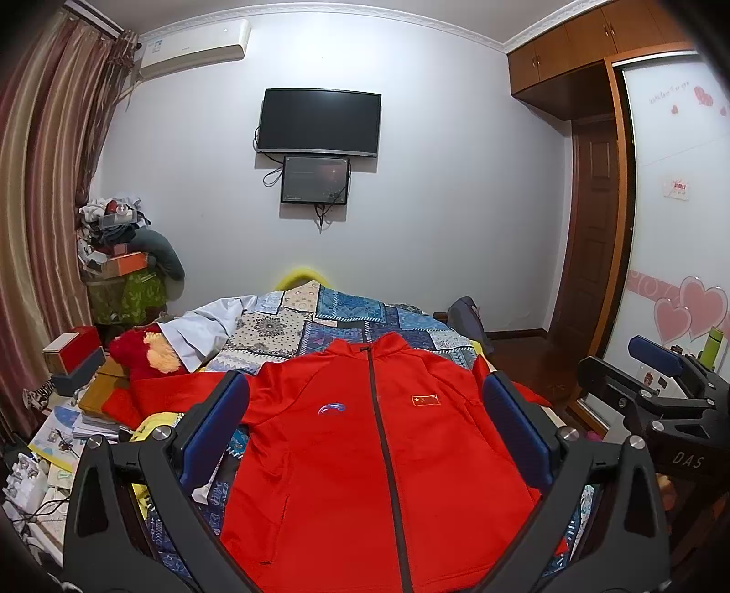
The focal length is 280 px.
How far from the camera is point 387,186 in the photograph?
171.8 cm

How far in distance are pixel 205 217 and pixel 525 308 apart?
2.617 metres

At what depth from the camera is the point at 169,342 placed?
63.9 centimetres

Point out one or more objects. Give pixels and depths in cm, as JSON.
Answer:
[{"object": "jacket", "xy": [378, 456], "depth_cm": 41.8}, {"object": "bed", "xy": [346, 319], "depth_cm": 101.4}, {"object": "white garment", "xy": [205, 326], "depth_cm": 80.7}, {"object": "red plush toy", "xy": [146, 354], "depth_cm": 56.3}, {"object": "dark television", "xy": [319, 122], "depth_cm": 146.8}]

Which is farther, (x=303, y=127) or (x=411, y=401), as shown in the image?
(x=303, y=127)

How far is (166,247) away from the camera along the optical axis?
1.429 meters

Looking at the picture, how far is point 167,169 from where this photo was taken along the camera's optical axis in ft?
4.654

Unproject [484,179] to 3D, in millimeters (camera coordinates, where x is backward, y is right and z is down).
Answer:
(-1793, 873, -833)

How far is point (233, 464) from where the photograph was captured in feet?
1.301

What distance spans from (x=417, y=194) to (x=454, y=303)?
0.814 metres

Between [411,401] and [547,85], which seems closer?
[411,401]

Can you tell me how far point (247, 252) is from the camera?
1.704m

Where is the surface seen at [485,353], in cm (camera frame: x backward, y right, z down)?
(-175.0, 81.8, 41.1)

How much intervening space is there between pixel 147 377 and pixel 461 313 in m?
1.834

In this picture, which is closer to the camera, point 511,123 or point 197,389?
point 197,389

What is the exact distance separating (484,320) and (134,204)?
9.025 feet

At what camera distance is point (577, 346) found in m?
1.797

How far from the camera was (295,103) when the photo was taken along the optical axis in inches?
55.21
